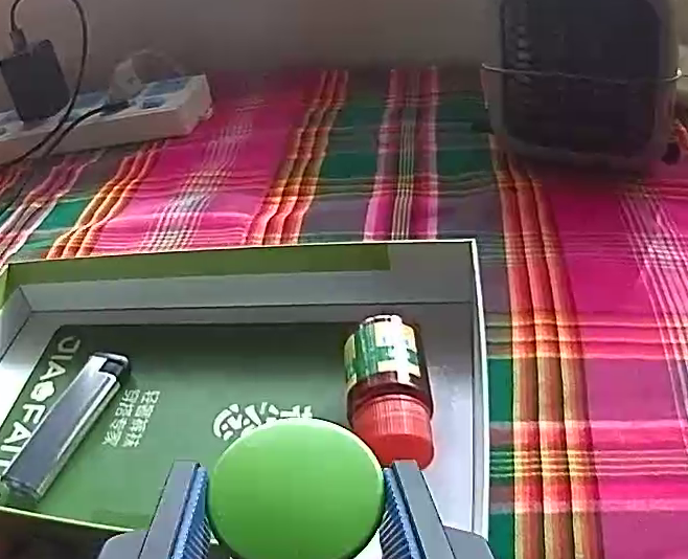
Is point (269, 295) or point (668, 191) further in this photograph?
point (668, 191)

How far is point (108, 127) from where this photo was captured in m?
0.498

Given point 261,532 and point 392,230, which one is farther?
point 392,230

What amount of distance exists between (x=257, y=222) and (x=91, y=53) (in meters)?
0.373

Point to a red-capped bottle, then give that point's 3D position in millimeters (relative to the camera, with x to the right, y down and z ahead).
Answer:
(390, 386), at (16, 37, 219)

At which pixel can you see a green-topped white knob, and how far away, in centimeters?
(297, 499), 11.2 centimeters

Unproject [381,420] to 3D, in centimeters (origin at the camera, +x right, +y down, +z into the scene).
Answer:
(1.3, 4.7, 21.0)

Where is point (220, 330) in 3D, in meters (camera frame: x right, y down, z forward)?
(-0.058, 0.024, 0.300)

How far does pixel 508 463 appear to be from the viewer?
22.6cm

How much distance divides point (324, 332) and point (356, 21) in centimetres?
36.4

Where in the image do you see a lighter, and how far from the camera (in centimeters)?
(73, 423), 25.1 centimeters

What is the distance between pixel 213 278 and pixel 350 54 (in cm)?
34.3

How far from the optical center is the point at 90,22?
0.586 meters

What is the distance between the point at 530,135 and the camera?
1.239ft

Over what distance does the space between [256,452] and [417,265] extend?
0.578 feet

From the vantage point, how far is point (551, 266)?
12.32 inches

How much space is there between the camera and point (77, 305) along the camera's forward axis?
0.323 meters

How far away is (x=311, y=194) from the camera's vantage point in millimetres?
396

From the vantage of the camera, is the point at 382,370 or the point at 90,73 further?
the point at 90,73

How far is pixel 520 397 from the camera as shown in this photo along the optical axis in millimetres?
251
